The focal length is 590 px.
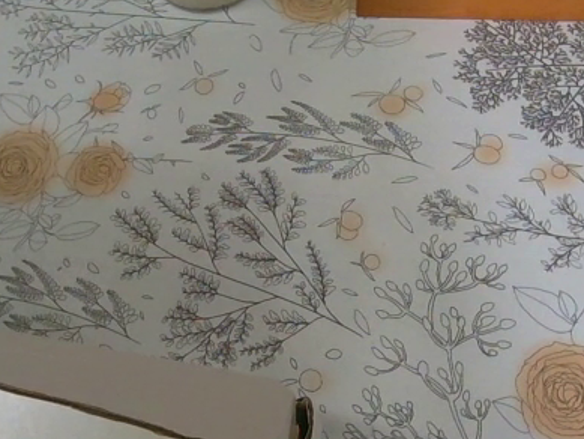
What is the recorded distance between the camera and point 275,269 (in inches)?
9.75

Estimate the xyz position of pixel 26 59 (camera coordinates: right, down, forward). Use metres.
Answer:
(-0.138, -0.083, 0.303)

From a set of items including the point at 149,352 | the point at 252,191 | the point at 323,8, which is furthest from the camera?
the point at 323,8

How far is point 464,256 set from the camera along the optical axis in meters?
0.244

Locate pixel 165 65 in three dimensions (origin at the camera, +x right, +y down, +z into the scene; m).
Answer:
(-0.063, -0.076, 0.293)

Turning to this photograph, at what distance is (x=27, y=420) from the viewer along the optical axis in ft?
0.303

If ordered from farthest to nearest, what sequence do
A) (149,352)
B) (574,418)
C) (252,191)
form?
(252,191)
(149,352)
(574,418)

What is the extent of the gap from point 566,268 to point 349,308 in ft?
0.290

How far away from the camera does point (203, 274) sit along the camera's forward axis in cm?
24.9

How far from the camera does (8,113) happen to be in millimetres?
290

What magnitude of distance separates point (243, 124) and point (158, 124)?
0.136 feet

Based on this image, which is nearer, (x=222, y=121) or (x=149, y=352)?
(x=149, y=352)

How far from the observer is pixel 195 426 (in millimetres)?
91

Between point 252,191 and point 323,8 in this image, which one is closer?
point 252,191

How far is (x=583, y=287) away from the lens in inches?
9.24

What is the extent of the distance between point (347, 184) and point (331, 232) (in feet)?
0.078

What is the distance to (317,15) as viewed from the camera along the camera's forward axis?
11.68 inches

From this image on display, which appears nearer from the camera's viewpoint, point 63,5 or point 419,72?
point 419,72

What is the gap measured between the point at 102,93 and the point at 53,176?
0.049m

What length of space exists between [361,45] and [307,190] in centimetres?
8.0

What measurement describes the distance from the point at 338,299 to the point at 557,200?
0.101 m

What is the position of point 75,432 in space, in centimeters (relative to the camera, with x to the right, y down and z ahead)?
(-3.5, 3.5, 9.2)

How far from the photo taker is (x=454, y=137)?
26.5cm
